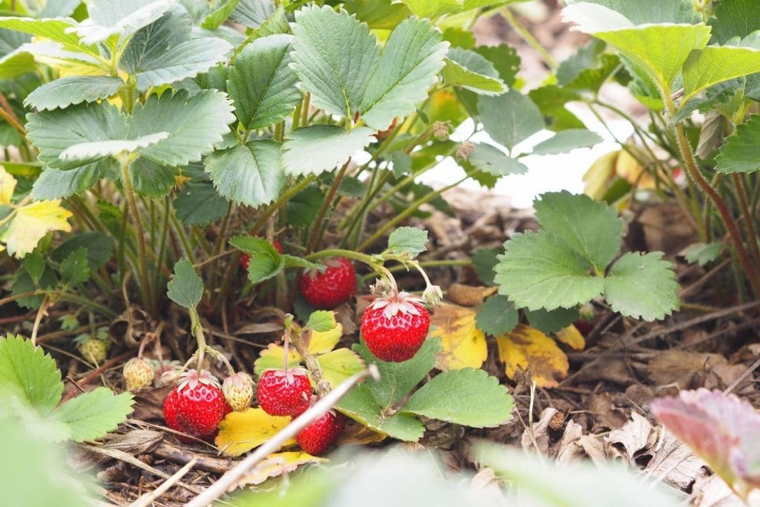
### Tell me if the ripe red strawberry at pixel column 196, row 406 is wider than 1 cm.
Yes.

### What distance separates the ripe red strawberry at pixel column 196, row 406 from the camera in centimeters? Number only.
49.6

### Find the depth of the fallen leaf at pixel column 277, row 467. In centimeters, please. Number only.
48.0

